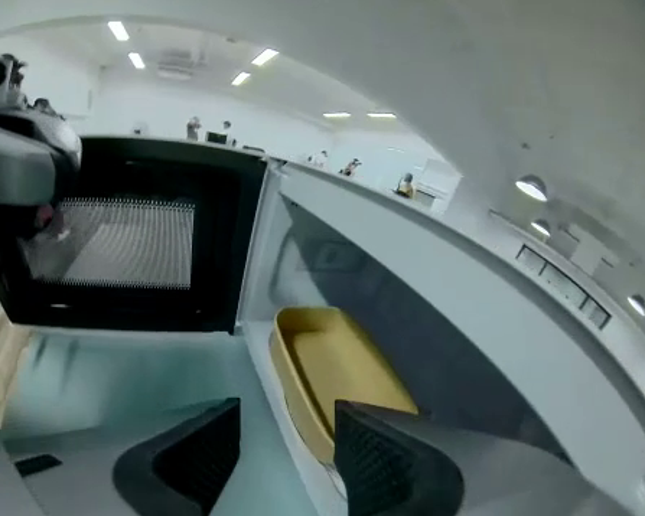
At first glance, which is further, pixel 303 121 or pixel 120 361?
pixel 303 121

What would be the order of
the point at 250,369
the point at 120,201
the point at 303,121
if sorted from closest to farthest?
the point at 120,201, the point at 250,369, the point at 303,121

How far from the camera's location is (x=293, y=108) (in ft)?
19.281

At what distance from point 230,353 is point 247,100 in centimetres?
699.7

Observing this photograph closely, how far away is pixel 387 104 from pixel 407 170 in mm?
2908

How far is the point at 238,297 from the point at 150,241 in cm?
13.0

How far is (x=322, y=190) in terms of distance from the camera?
0.498 ft

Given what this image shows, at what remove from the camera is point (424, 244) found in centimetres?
8.8

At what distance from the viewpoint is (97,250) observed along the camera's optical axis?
17.2cm

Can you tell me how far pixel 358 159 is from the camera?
6402mm

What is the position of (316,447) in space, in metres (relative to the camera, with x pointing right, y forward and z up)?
(0.000, 0.139, -0.154)

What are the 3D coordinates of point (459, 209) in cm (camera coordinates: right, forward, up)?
(352.2, 530.8, 131.0)

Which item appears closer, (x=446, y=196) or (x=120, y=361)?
(x=120, y=361)

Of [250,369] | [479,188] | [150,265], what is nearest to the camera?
[150,265]

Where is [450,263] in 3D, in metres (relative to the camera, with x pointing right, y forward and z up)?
(0.049, 0.078, -0.001)

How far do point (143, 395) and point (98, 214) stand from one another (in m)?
0.211

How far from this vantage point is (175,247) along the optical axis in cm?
21.6

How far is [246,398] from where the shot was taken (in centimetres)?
21.9

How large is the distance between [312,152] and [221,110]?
2929 millimetres

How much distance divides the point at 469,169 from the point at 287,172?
5.364m

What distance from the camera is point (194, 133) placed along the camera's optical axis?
15.279 feet

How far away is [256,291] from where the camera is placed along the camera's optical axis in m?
0.265

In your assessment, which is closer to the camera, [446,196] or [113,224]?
[113,224]
